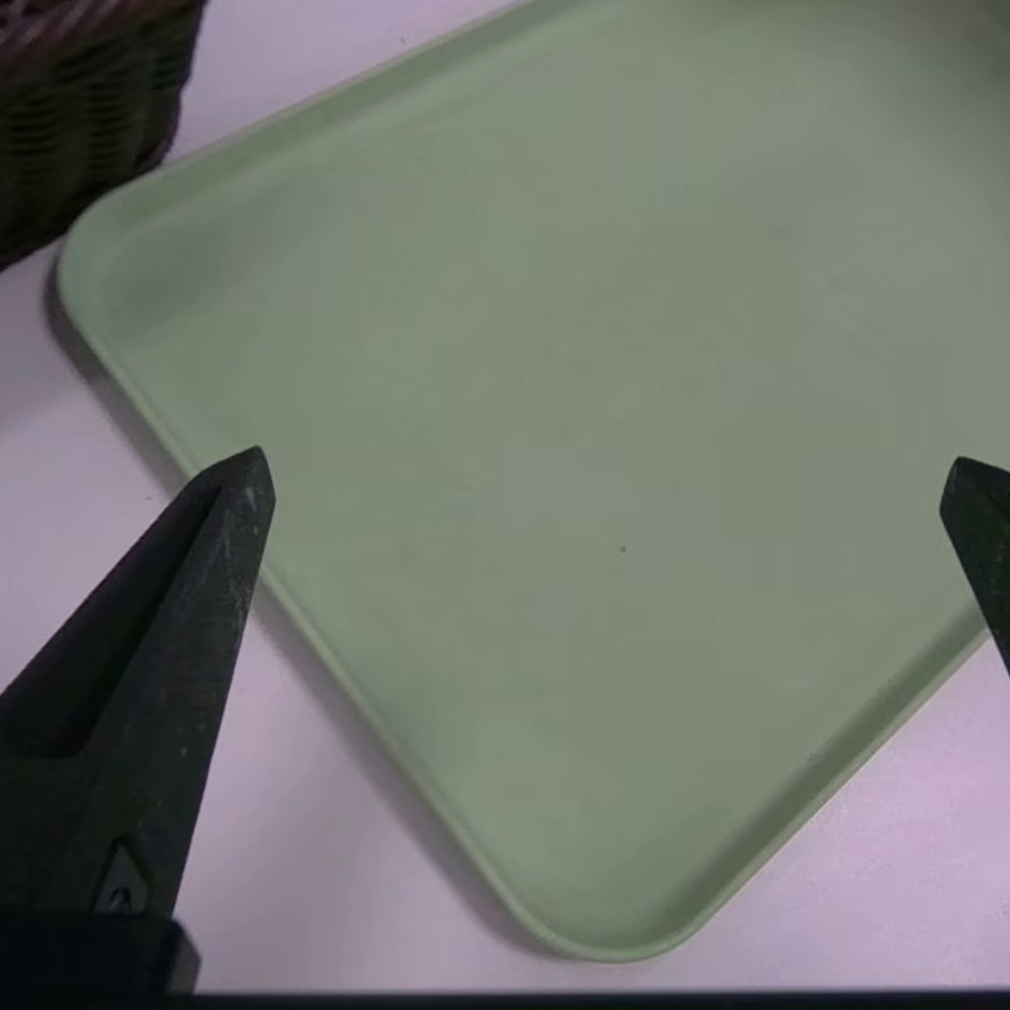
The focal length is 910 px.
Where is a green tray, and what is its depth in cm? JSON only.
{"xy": [613, 296], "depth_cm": 30.4}
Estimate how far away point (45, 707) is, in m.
0.08
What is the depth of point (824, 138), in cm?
34.4
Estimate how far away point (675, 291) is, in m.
0.31
